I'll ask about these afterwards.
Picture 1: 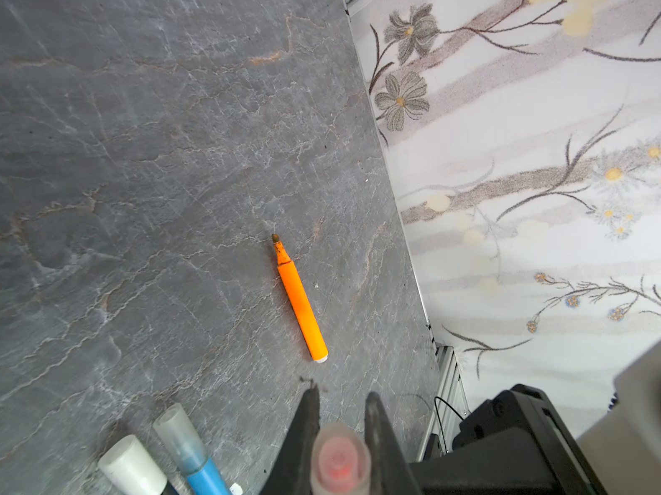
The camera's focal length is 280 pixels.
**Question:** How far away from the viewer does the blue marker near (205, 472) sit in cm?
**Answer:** 17.0 cm from the camera.

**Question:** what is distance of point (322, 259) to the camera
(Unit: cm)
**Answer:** The depth is 31.0 cm.

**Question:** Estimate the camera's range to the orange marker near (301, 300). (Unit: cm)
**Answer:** Its depth is about 25.4 cm.

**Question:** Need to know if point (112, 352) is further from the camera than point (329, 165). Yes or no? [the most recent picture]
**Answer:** No

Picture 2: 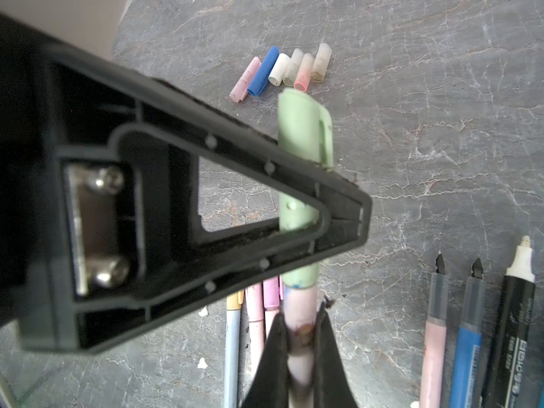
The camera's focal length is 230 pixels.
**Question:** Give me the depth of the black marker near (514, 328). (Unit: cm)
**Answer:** Somewhere near 11.8 cm.

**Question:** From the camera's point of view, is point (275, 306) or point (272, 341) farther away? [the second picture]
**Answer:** Point (275, 306).

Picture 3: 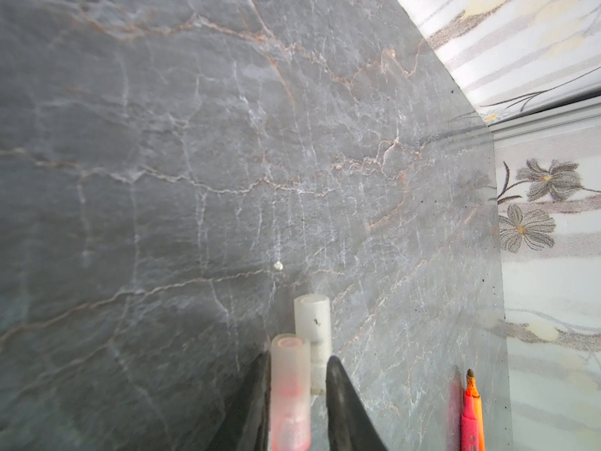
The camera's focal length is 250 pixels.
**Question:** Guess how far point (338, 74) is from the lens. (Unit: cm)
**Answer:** Approximately 14.6 cm.

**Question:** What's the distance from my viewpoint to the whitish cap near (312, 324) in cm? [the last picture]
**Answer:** Around 10.4 cm.

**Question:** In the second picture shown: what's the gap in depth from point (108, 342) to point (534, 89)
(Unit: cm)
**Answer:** Roughly 8.8 cm farther from the camera.

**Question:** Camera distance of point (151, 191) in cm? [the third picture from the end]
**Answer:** Looks like 18.3 cm.

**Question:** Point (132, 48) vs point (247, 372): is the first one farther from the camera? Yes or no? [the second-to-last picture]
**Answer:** Yes

